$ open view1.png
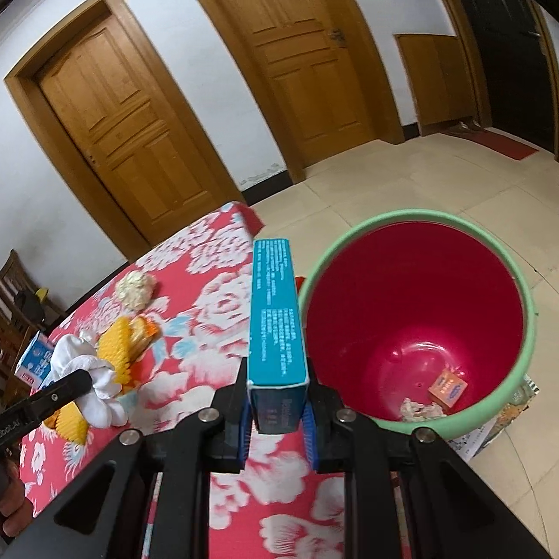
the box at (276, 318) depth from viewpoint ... 10.0 centimetres
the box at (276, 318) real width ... 1.9 centimetres
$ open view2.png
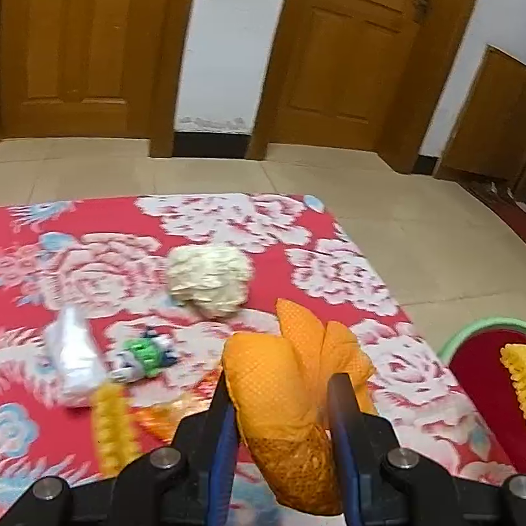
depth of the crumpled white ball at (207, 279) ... 28.0 centimetres
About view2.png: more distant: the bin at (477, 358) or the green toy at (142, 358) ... The bin
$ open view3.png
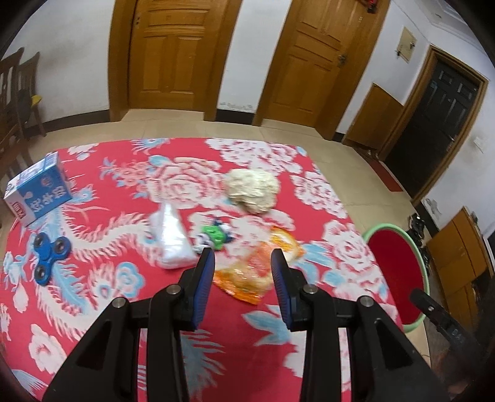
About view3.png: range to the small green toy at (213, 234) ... 19.2 centimetres
